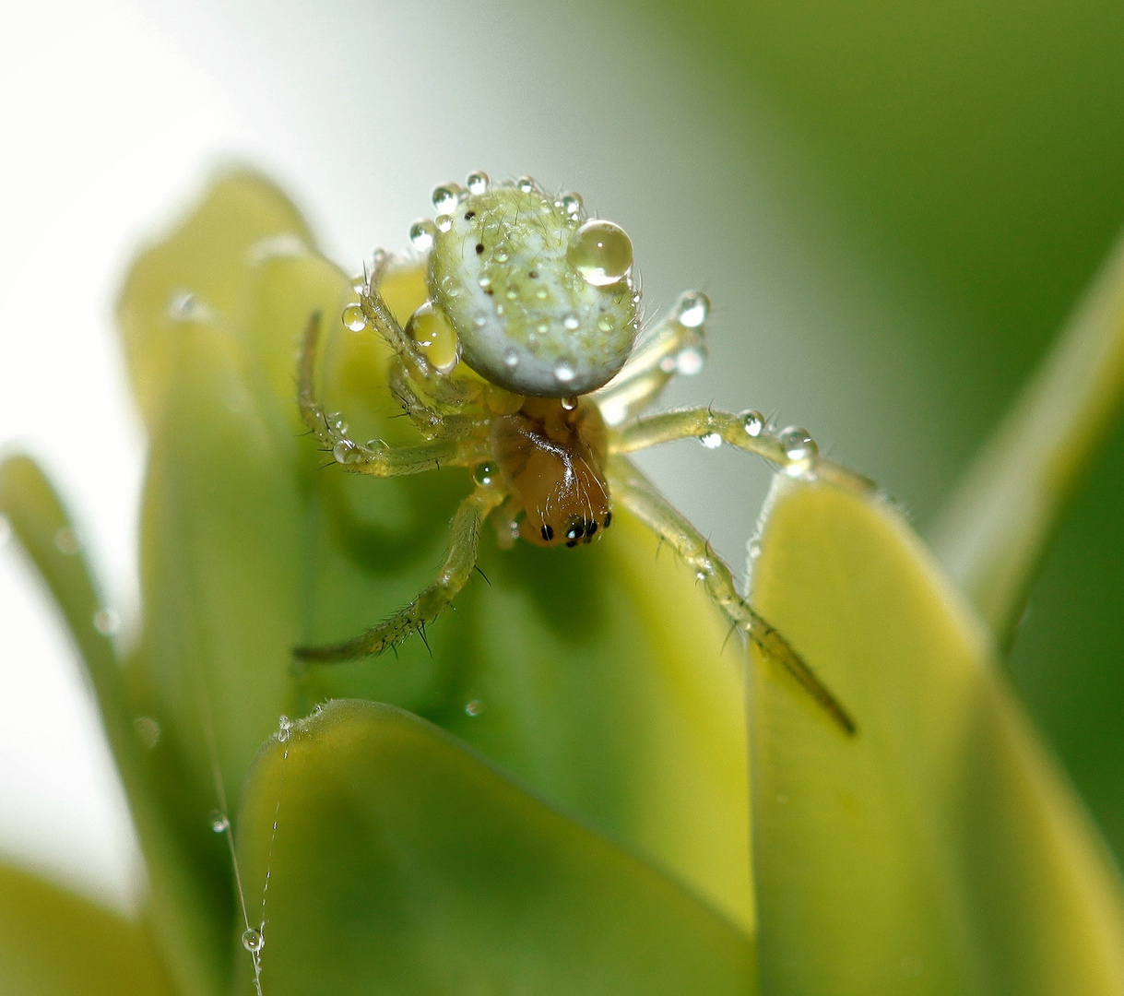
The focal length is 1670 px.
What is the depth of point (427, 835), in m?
0.020
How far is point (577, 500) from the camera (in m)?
0.024
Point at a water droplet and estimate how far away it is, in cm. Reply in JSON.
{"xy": [600, 253], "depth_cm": 2.5}
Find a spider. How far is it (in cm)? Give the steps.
Position in the image: (542, 397)
Opposite edges: (384, 253), (852, 729)
Size in the image = √((852 - 384)² + (729 - 253)²) = 668 px
Physical size ≈ 1.0 cm
Depth = focal length · physical size / size in the image = 1670 · 1.0 / 668 = 2.5 cm
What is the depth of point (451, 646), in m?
0.022
